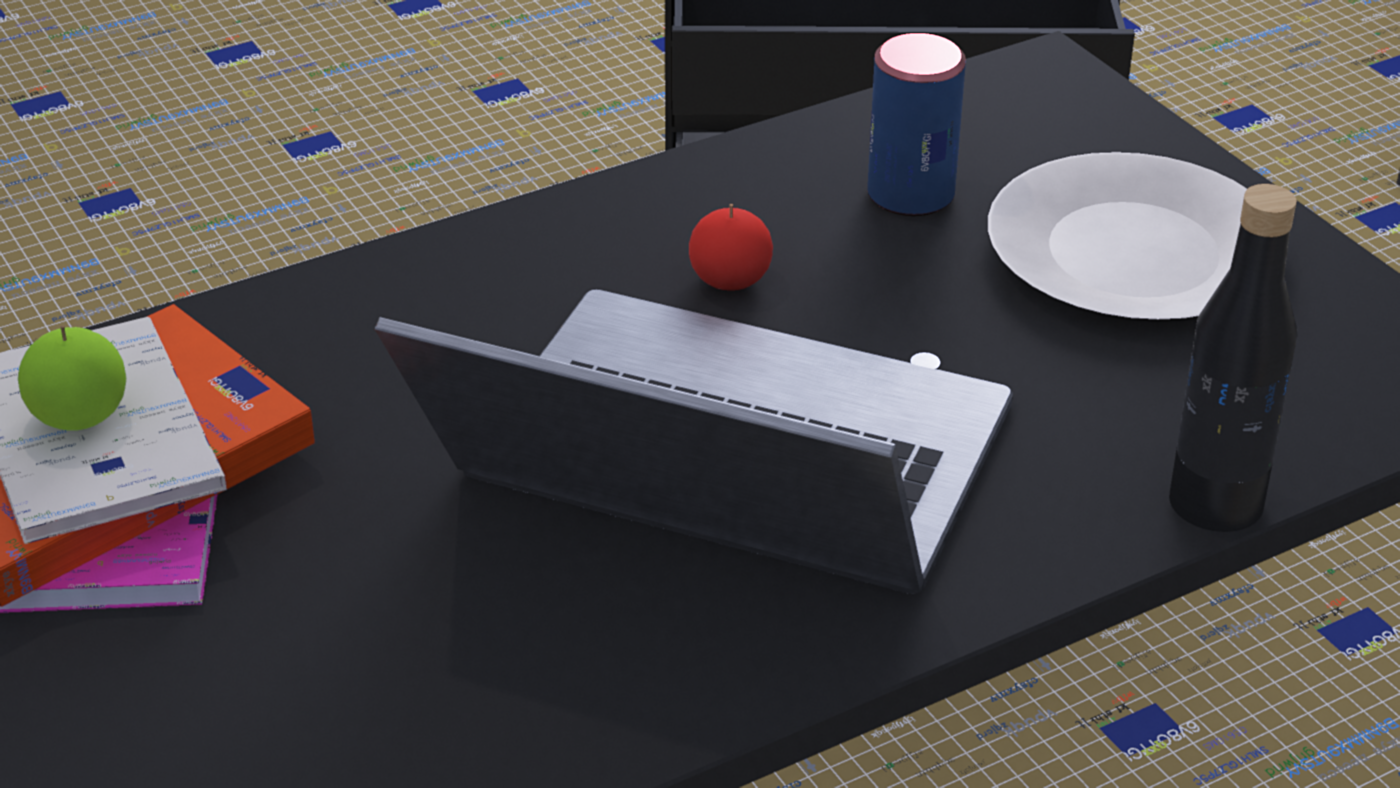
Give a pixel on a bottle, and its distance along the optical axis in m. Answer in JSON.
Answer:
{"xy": [1238, 375], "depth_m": 1.456}

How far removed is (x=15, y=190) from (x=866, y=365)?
2.213 metres

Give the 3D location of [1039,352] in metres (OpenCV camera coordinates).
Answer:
(0.235, -0.029, 1.679)

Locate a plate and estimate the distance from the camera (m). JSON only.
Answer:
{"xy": [1120, 232], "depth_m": 1.789}

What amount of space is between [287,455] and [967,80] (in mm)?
700

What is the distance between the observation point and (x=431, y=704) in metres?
1.407

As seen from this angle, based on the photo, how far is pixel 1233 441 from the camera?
1.486 meters

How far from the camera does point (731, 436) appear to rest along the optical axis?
4.452ft

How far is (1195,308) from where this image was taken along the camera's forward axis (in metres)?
1.693

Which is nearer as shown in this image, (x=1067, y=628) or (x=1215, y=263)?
(x=1067, y=628)

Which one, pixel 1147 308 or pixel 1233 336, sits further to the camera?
pixel 1147 308

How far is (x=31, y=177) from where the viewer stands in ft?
11.703

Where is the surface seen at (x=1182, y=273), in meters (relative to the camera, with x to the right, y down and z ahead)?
(0.347, -0.087, 1.748)

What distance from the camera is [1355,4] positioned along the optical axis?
157.54 inches

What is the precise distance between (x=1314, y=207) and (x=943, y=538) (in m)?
2.174

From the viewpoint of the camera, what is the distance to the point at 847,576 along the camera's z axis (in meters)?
1.492

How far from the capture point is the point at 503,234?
1790mm

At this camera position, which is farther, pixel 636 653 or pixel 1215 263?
pixel 1215 263

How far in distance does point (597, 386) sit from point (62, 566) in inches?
14.16
